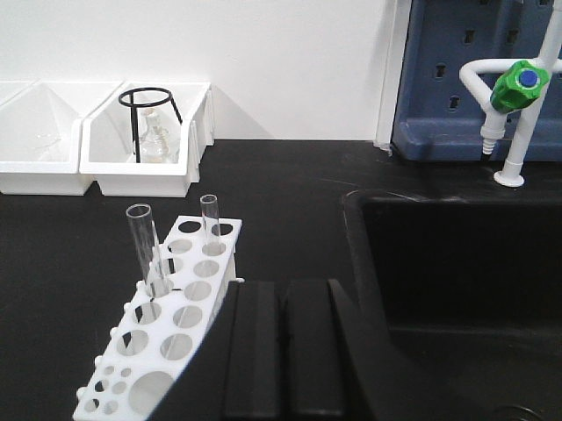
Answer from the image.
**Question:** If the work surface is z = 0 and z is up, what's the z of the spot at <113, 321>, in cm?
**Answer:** Approx. 0.0 centimetres.

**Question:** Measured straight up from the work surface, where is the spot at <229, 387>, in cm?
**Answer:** Approx. 29.6 centimetres.

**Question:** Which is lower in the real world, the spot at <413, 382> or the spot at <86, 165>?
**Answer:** The spot at <86, 165>.

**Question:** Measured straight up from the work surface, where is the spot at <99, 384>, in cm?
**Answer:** Approx. 8.8 centimetres.

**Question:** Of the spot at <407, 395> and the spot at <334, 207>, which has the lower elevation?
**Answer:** The spot at <334, 207>.

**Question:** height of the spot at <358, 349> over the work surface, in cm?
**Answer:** Approx. 29.3 centimetres.

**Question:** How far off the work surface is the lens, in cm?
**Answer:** Approx. 36.5 centimetres.

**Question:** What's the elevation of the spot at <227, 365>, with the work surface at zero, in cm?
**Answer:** Approx. 29.3 centimetres.

